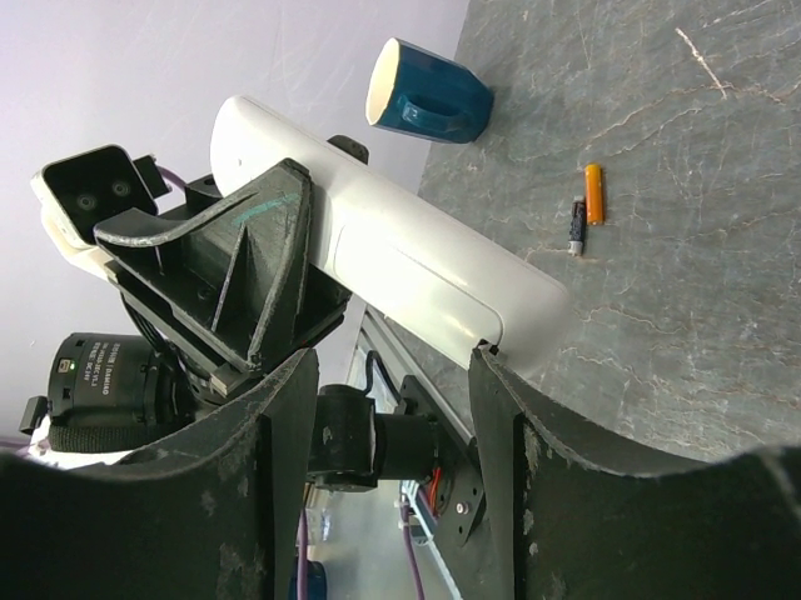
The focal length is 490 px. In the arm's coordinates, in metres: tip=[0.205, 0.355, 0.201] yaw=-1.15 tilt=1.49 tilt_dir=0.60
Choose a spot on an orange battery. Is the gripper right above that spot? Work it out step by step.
Orange battery: pixel (593, 175)
Going straight down, the gripper lands at: (775, 417)
Gap right in the picture ≈ -0.049 m
Gap up in the picture ≈ 0.180 m
Picture right, in the arm's axes = (cos(yaw), sin(yaw)) = (cos(-1.15), sin(-1.15)) = (0.408, -0.913)
Picture up, in the arm's axes = (-sin(yaw), cos(yaw)) = (0.913, 0.408)
Move = gap right × picture right + gap up × picture up = -0.049 × (0.408, -0.913) + 0.180 × (0.913, 0.408) = (0.144, 0.118) m
Target = tip + move = (0.205, 0.355) + (0.144, 0.118) = (0.349, 0.473) m
Length of the move = √(0.144² + 0.118²) = 0.186 m
Lined up (within 0.02 m)? 0.186 ≥ 0.02, so no
